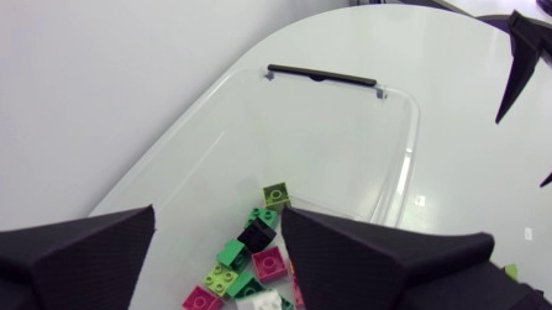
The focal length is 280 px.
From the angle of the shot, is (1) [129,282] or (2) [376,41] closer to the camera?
(1) [129,282]

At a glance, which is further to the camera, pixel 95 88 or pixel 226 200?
pixel 95 88

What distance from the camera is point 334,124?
0.882ft

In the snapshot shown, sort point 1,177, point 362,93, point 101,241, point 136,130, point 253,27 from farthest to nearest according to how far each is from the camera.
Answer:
point 253,27 → point 136,130 → point 1,177 → point 362,93 → point 101,241

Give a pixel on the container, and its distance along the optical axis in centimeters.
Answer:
[192,185], 25.1 centimeters

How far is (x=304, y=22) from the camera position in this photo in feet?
2.480

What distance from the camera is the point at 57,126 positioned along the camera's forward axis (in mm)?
329

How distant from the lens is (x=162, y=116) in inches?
20.33

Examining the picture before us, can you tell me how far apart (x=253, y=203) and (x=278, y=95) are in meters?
0.146

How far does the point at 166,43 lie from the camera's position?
0.476m

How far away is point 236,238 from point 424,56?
56.2 centimetres

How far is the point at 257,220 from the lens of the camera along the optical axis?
310 millimetres

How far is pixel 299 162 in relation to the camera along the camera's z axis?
0.332 m

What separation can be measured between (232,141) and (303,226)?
207 mm

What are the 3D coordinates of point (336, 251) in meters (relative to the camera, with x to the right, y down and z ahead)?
(0.017, 0.026, 0.072)

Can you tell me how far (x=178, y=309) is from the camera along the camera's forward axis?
0.263 m

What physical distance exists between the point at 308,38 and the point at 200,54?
0.945 ft

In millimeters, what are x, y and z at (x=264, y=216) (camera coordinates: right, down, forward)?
(-12, 75, 334)
